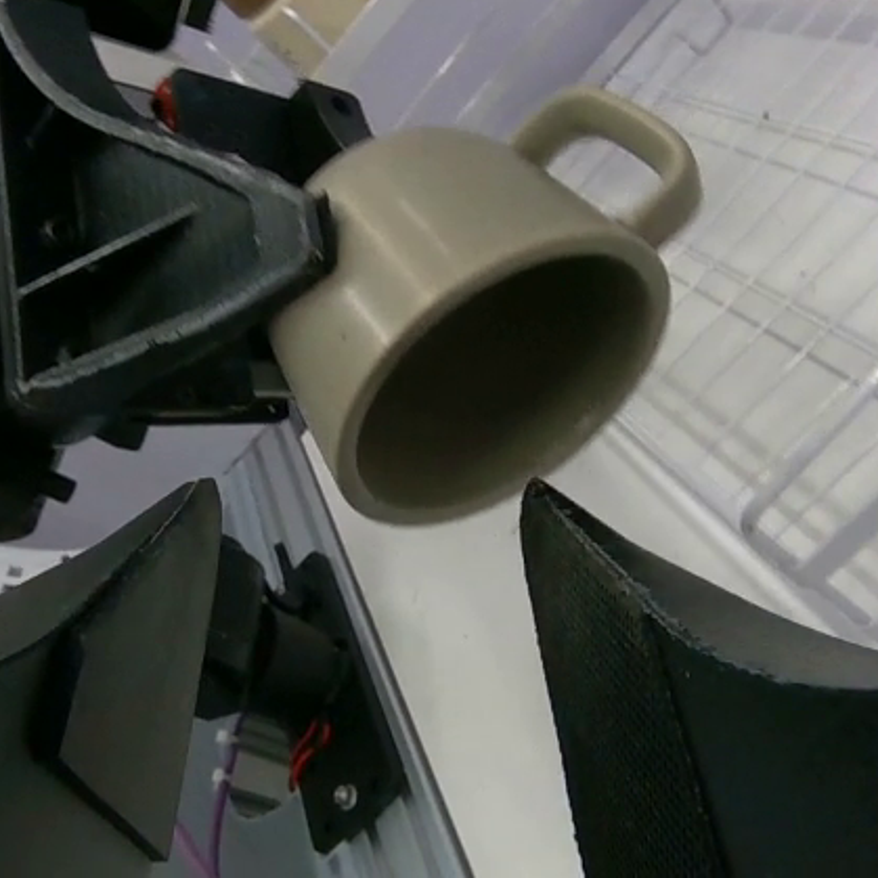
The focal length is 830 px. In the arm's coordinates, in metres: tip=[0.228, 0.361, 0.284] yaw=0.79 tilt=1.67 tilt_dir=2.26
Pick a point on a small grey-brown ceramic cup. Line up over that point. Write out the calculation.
Small grey-brown ceramic cup: pixel (495, 323)
Going straight down, the gripper lands at: (374, 493)
Offset right in the image ≈ 0.027 m
Offset up in the image ≈ 0.031 m
Image right, in the arm's axes = (cos(yaw), sin(yaw)) = (cos(0.79), sin(0.79)) = (0.704, 0.710)
Image up, in the arm's axes = (-sin(yaw), cos(yaw)) = (-0.710, 0.704)
Move = offset right × image right + offset up × image up = 0.027 × (0.704, 0.710) + 0.031 × (-0.710, 0.704) = (-0.003, 0.041) m
Goal = tip + move = (0.228, 0.361) + (-0.003, 0.041) = (0.225, 0.402) m
Length of the move = √((-0.003)² + 0.041²) = 0.041 m
Already lined up (within 0.02 m)? 0.041 ≥ 0.02, so no
